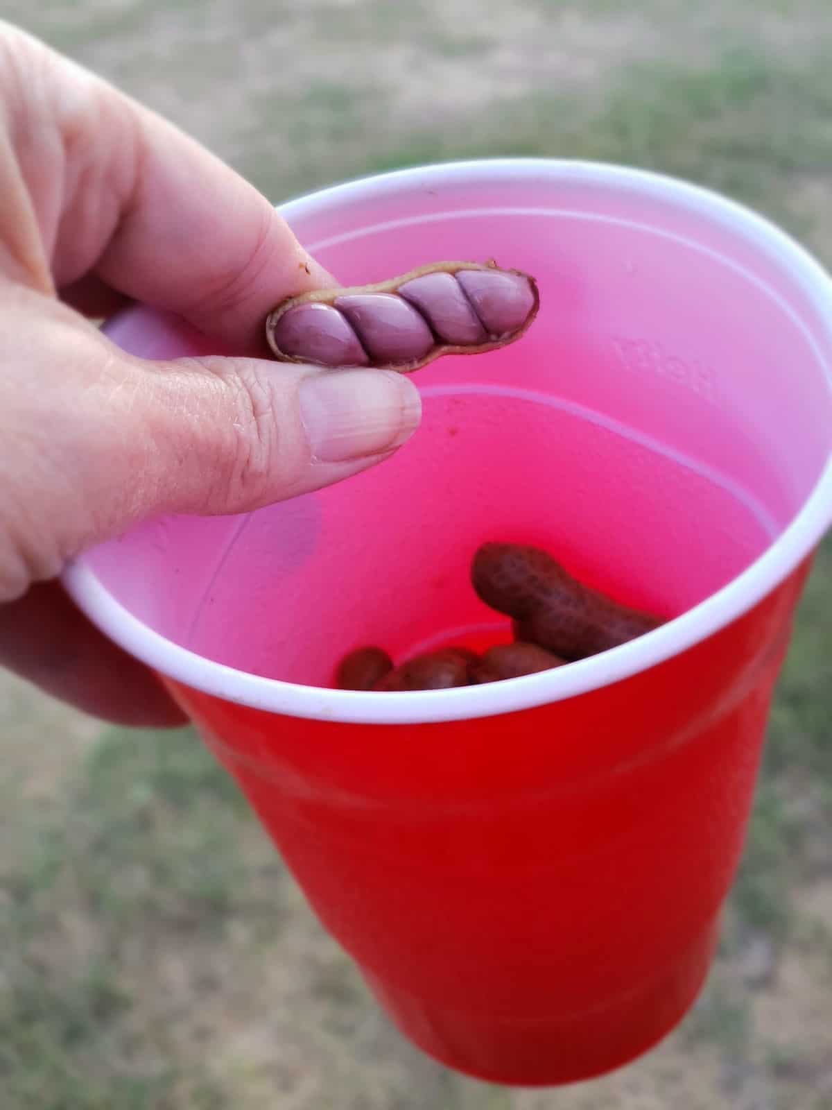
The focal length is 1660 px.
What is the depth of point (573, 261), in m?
0.26
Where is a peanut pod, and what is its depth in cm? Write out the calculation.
Pixel: (406, 319)
Edges: (266, 338), (537, 299)
Size in pixels = sqrt((537 - 266)^2 + (338 - 299)^2) = 274 px
Actual size: about 4.1 cm
Depth = focal length * actual size / size in pixels = 1660 * 4.1 / 274 = 24.8 cm
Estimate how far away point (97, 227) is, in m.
0.26
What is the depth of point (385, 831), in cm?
22.1
